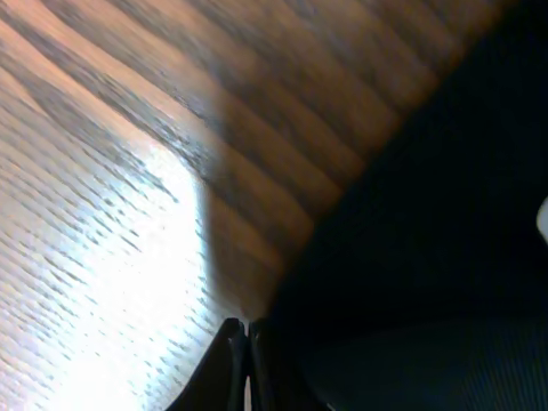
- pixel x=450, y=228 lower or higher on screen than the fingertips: Higher.
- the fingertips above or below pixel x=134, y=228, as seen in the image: Below.
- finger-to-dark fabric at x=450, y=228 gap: 2.3 inches.
